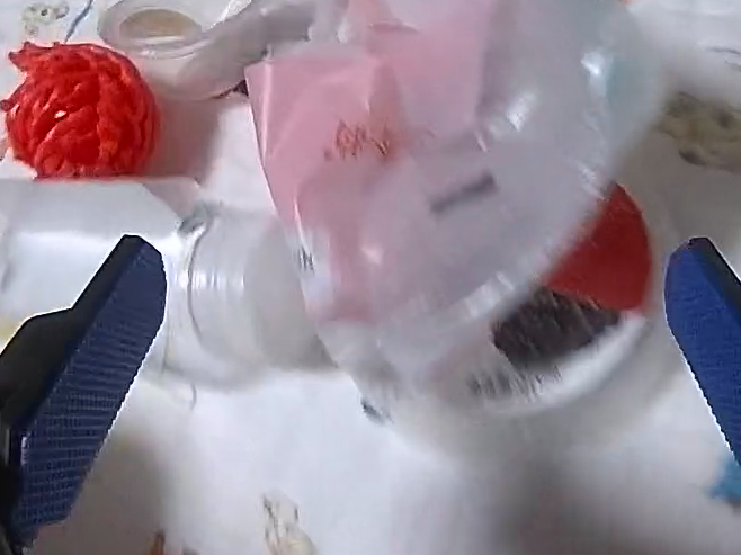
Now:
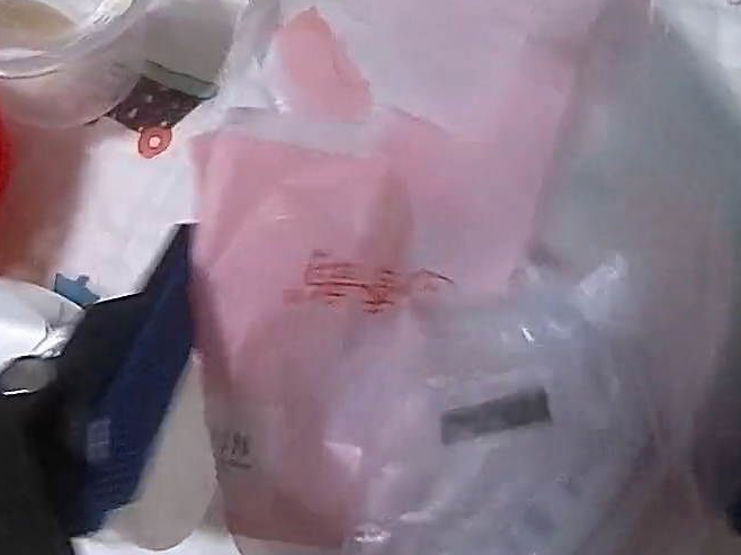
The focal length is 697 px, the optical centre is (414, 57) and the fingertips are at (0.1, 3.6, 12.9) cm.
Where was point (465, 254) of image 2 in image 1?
[441, 113]
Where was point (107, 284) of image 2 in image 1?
[239, 204]
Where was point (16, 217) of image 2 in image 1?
[165, 162]
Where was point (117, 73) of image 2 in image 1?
[241, 59]
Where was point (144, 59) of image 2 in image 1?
[262, 49]
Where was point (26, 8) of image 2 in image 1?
[164, 15]
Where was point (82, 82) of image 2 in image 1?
[213, 66]
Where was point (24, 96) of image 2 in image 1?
[167, 76]
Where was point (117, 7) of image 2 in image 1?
[238, 7]
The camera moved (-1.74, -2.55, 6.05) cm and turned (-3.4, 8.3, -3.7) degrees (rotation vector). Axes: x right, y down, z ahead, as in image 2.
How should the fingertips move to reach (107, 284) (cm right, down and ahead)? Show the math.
Same point in image 1: (239, 204)
Lens distortion: too large to triangulate
Depth by eye ≈ 15.7 cm
Right of the camera ≈ -7.8 cm
Down from the camera ≈ 5.7 cm
From the fingertips = (right, down, depth) − fingertips = (-7.8, 5.7, 15.7) − (0.1, 3.6, 12.9) = (-7.9, 2.1, 2.8) cm
If I closed now, would that point be between the fingertips? no
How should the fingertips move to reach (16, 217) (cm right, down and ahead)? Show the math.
Same point in image 1: (165, 162)
Lens distortion: too large to triangulate
Depth by eye ≈ 17.4 cm
Right of the camera ≈ -11.5 cm
Down from the camera ≈ 4.7 cm
From the fingertips = (right, down, depth) − fingertips = (-11.5, 4.7, 17.4) − (0.1, 3.6, 12.9) = (-11.6, 1.1, 4.5) cm
If I closed now, would that point be between the fingertips? no
